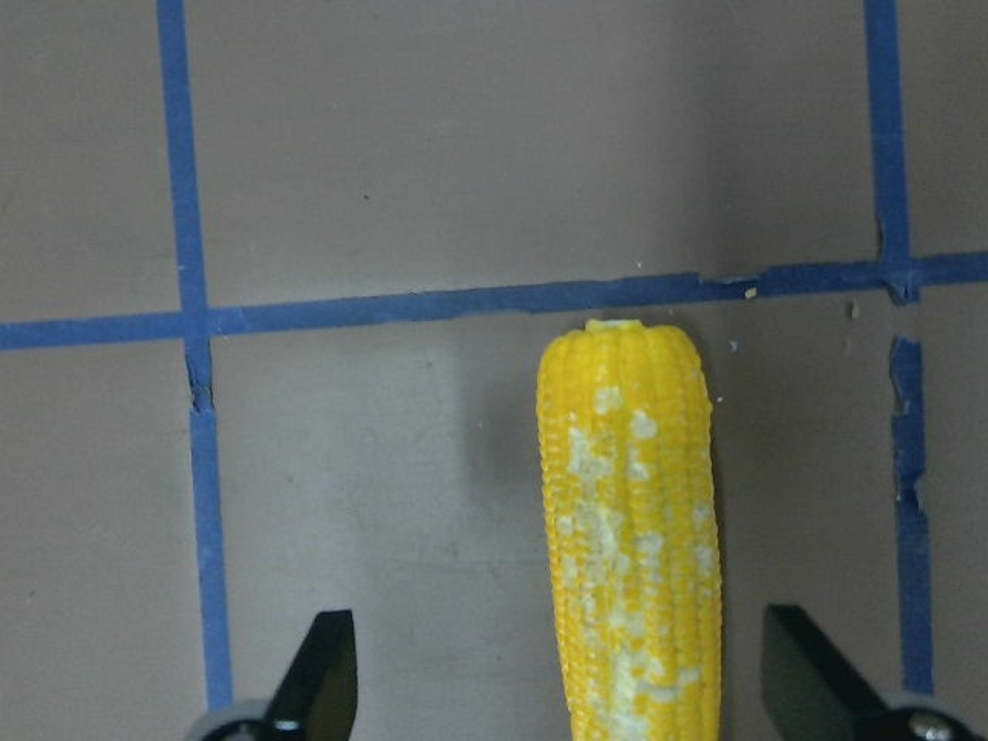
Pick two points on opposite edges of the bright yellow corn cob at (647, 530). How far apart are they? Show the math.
Physical size ~ 4.8 cm
Opposite edges: (549, 536), (715, 527)
Apparent size = sqrt((715 - 549)**2 + (536 - 527)**2) = 166 px
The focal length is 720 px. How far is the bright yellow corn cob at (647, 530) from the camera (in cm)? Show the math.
Distance = focal length * physical size / apparent size = 720 * 4.8 / 166 = 20.8 cm
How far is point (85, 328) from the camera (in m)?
0.260
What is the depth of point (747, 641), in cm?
24.1
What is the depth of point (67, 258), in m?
0.260
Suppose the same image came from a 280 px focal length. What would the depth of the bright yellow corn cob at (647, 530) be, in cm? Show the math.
Distance = focal length * physical size / apparent size = 280 * 4.8 / 166 = 8.1 cm
